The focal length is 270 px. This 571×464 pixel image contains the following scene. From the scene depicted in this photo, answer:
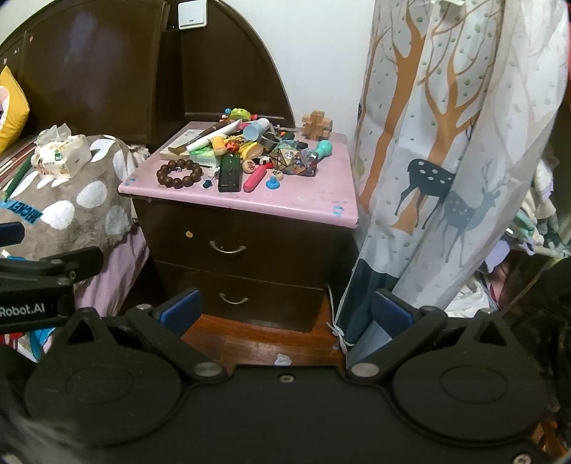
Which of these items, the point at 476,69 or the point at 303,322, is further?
the point at 303,322

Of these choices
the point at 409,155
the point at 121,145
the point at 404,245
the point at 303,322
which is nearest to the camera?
the point at 409,155

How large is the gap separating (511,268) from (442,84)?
0.786 meters

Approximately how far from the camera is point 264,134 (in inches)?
20.44

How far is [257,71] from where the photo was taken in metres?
0.612

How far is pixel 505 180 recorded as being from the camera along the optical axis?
224 millimetres

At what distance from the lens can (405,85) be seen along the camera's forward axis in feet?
1.014

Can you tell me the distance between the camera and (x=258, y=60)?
589mm

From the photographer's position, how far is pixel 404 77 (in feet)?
1.002

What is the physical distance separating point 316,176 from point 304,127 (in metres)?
0.214

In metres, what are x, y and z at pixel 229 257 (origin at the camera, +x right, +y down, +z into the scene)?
(-0.127, 0.052, 0.557)

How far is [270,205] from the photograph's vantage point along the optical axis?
44.9 centimetres

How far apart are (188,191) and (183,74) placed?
42.6 cm

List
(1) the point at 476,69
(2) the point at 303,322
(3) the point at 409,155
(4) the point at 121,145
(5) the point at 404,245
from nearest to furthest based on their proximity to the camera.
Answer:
1. (1) the point at 476,69
2. (3) the point at 409,155
3. (5) the point at 404,245
4. (4) the point at 121,145
5. (2) the point at 303,322

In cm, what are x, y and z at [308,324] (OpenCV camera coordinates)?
(5.7, 26.7, 74.4)

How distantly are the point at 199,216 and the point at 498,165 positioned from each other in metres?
0.488

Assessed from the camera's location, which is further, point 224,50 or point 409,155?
point 224,50

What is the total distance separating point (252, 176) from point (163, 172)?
18.3 centimetres

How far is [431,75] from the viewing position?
0.261 m

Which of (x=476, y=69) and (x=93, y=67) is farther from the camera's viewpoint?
(x=93, y=67)

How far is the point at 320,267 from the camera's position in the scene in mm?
552

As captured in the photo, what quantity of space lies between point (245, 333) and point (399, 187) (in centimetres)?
62.1

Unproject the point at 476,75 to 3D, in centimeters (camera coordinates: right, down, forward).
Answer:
(23.6, -19.8, 22.6)
